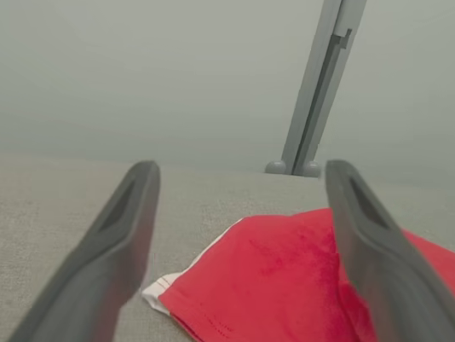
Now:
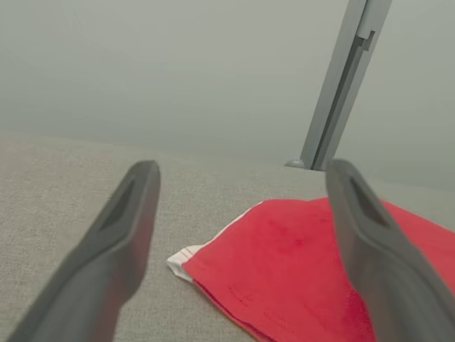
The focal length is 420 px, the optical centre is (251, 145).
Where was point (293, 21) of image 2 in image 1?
[268, 22]
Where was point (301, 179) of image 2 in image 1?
[283, 188]
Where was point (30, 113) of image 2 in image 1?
[0, 126]
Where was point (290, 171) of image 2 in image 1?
[272, 178]
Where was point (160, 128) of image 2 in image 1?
[137, 135]
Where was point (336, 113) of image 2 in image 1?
[315, 113]
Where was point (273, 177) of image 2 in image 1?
[253, 189]
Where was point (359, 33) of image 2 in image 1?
[335, 31]
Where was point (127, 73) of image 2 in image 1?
[99, 81]
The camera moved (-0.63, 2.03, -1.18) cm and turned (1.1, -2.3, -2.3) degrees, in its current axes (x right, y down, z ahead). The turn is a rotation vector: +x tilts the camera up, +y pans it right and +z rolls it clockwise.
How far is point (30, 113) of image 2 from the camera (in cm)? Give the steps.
Same point in image 1: (0, 126)
Lens distortion: small
With the camera's turn undone = (0, 126) rotated by (-1.1, 2.3, 2.3) degrees = (23, 125)
Shift in y = 125 − 113 = 12 px
Pixels from centre = 125 − 145 = -20 px
Depth = (focal length × move down − pixels from centre × move ahead) ÷ shift = (420 × 2.03 − (-20) × (-1.18)) ÷ 12 = (852.6 − 23.6) ÷ 12 = 829 ÷ 12 = 69.1 cm
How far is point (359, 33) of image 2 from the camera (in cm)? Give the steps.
Same point in image 1: (335, 31)
Lens distortion: small
With the camera's turn undone = (335, 31) rotated by (-1.1, 2.3, 2.3) degrees = (357, 42)
Shift in y = 42 − 33 = 9 px, too small to triangulate
Depth ≈ 71.8 cm
